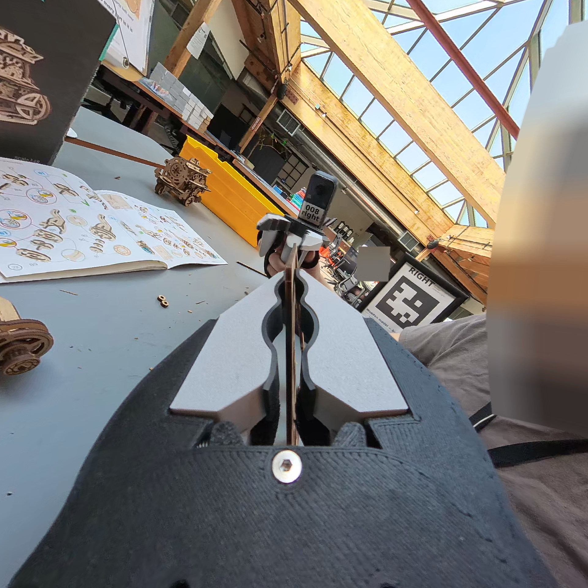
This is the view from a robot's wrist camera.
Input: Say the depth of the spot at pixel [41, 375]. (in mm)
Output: roughly 138 millimeters
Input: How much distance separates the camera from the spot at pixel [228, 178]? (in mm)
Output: roughly 592 millimeters
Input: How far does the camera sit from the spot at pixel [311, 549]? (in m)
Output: roughly 0.040 meters
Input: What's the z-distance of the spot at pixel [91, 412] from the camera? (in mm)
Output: roughly 142 millimeters
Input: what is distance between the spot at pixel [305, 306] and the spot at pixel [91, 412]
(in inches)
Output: roughly 5.6 inches
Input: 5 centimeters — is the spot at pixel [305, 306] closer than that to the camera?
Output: no
